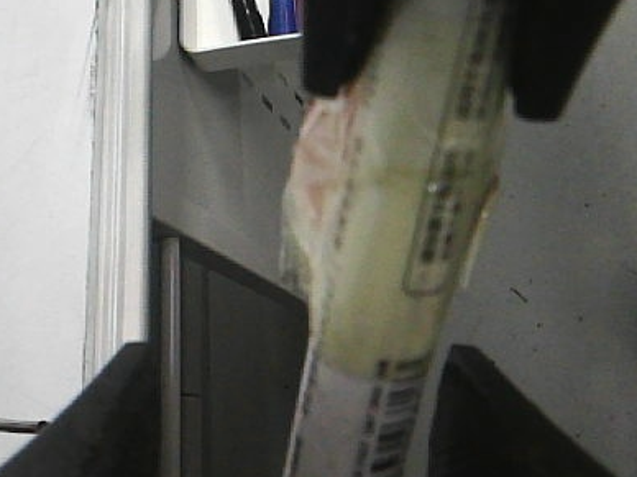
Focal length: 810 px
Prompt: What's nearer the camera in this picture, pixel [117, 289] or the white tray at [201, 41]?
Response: Pixel [117, 289].

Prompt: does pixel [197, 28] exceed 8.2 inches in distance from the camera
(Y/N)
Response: Y.

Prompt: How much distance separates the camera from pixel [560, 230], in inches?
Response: ~41.6 inches.

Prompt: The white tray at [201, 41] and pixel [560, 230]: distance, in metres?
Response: ~0.728 metres.

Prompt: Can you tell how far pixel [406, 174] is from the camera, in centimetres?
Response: ~8.1 centimetres.

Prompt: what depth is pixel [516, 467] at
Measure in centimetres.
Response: ~8.6 centimetres.

